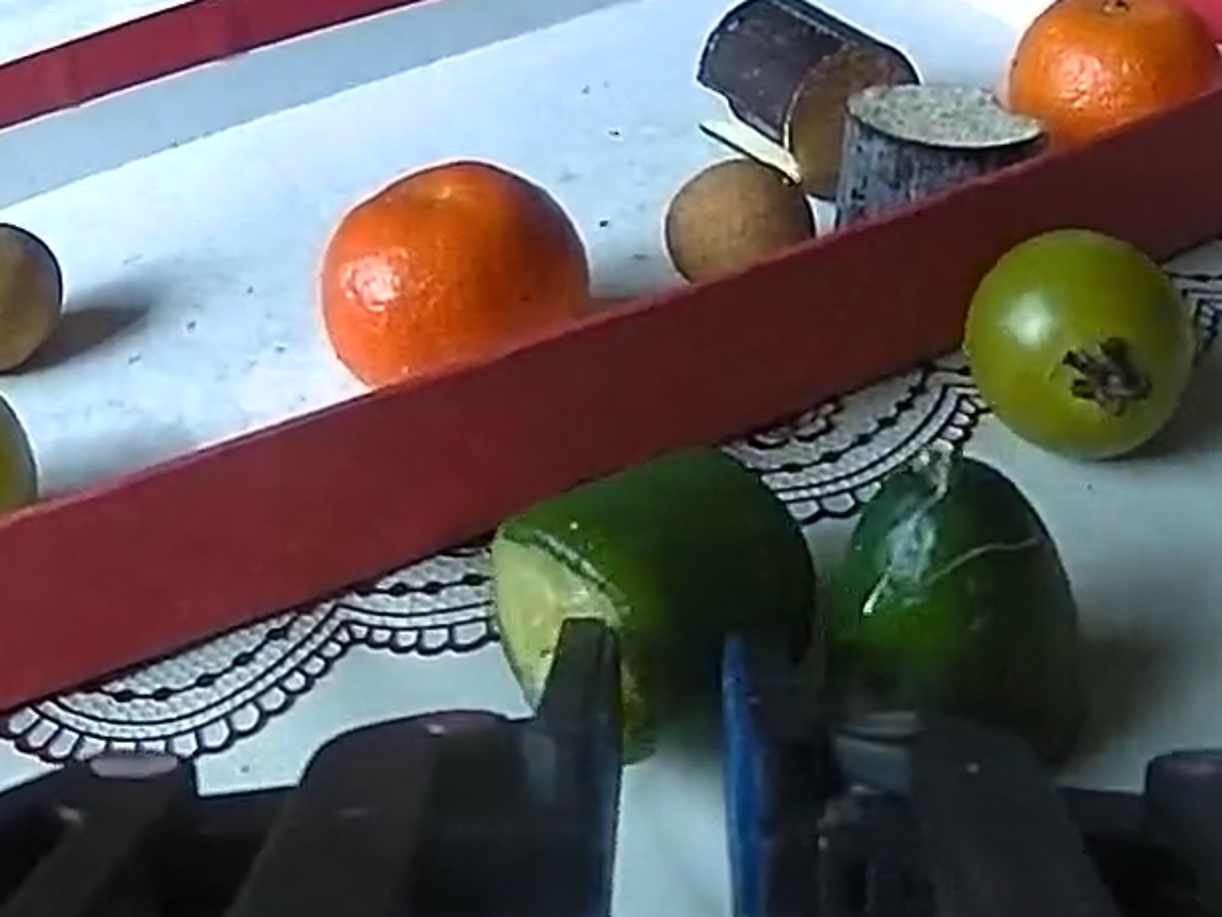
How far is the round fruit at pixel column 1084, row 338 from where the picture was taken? 20.7 cm
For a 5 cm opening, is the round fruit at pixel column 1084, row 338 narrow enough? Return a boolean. true
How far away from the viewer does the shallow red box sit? 19.4 cm
